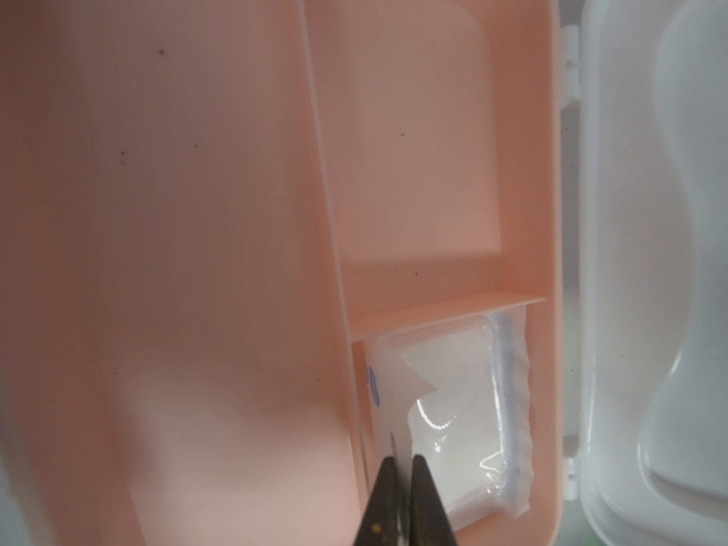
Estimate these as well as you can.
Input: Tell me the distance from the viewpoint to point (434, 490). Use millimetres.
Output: About 72 millimetres
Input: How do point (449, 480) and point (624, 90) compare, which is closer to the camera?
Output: Point (624, 90)
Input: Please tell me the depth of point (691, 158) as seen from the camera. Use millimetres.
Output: About 99 millimetres
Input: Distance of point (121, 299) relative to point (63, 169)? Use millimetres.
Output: About 34 millimetres
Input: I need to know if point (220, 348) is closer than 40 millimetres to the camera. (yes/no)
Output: No
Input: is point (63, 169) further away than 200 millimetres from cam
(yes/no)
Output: No
